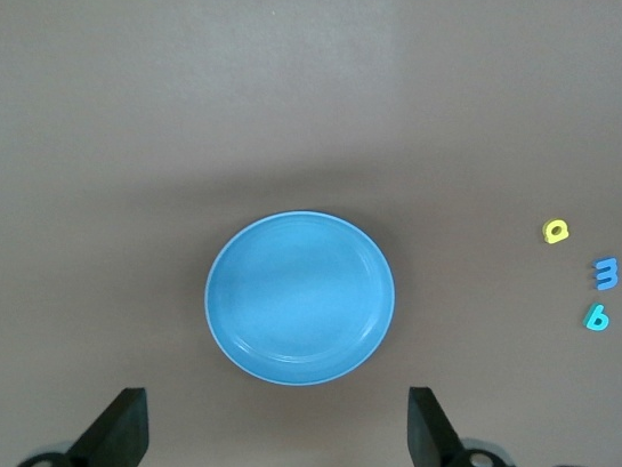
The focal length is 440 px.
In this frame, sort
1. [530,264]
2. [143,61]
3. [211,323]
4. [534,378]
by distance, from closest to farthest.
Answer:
[143,61] → [211,323] → [530,264] → [534,378]

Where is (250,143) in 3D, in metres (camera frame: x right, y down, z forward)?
(-0.060, -0.090, 0.438)

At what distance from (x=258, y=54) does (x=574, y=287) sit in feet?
1.426

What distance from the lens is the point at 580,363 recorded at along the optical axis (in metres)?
0.542

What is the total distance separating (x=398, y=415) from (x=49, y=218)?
454 mm

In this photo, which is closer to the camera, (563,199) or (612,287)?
(563,199)

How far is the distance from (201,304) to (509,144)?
1.208ft

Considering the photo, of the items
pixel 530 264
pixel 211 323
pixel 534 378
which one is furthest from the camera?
pixel 534 378

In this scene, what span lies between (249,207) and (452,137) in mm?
220

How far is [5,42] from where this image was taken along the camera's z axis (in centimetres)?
39.6

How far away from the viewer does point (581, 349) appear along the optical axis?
537 millimetres

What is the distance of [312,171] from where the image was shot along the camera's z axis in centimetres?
45.1

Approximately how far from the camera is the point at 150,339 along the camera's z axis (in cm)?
48.9

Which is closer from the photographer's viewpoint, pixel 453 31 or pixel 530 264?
pixel 453 31

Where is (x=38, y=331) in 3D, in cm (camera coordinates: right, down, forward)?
(-29.8, 10.7, 47.7)

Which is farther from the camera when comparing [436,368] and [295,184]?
[436,368]

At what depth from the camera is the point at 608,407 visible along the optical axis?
56.5 centimetres

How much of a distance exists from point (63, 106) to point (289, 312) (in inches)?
12.02

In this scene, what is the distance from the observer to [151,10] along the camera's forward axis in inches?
15.66

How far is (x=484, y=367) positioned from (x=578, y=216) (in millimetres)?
204

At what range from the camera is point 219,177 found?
445 millimetres

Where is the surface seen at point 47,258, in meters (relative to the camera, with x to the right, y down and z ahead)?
(-0.274, 0.026, 0.455)

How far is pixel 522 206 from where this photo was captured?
478 millimetres
